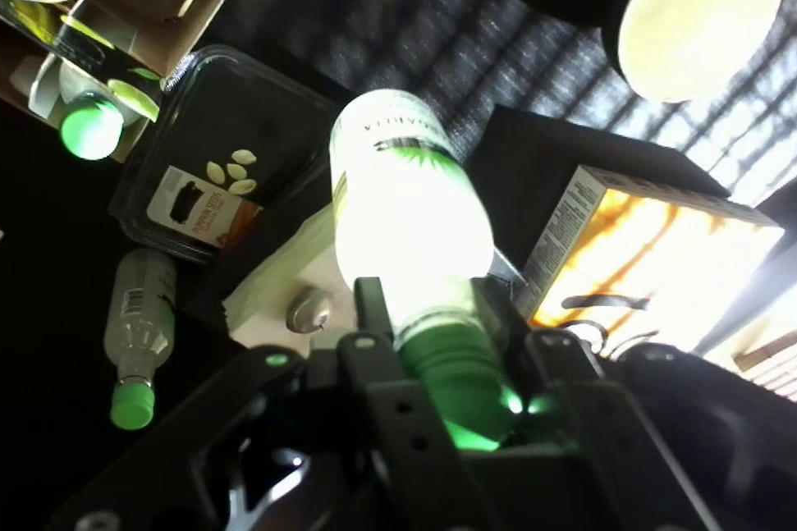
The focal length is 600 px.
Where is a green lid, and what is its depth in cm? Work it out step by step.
Pixel: (450, 359)
Endpoints: (428, 328), (506, 434)
Apparent size = sqrt((506 - 428)^2 + (434 - 328)^2) = 132 px
True size ≈ 2.8 cm
Depth = focal length * true size / apparent size = 600 * 2.8 / 132 = 12.7 cm
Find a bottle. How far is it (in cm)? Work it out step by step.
Pixel: (139, 327)
Endpoints: (104, 337), (173, 341)
Apparent size = sqrt((173 - 104)^2 + (341 - 337)^2) = 69 px
True size ≈ 4.8 cm
Depth = focal length * true size / apparent size = 600 * 4.8 / 69 = 41.7 cm
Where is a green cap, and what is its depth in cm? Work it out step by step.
Pixel: (132, 395)
Endpoints: (129, 429), (135, 383)
Apparent size = sqrt((135 - 129)^2 + (429 - 383)^2) = 46 px
True size ≈ 2.9 cm
Depth = focal length * true size / apparent size = 600 * 2.9 / 46 = 37.8 cm
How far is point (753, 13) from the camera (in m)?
0.414
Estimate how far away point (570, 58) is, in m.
0.482
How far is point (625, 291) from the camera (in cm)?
56.4
